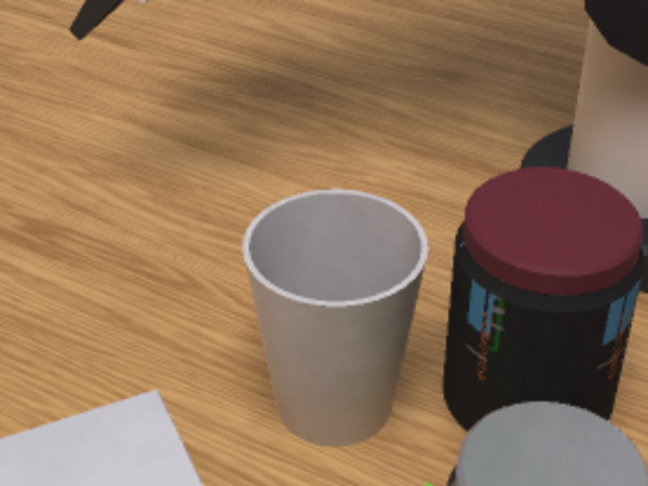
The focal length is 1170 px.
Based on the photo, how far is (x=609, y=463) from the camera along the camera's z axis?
401mm

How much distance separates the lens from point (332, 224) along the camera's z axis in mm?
585

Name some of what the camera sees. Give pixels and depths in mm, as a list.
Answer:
- jar (541, 294): 517 mm
- cup (334, 341): 528 mm

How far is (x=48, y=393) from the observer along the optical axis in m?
0.62

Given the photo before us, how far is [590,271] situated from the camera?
1.665ft

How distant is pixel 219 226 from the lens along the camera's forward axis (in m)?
0.73
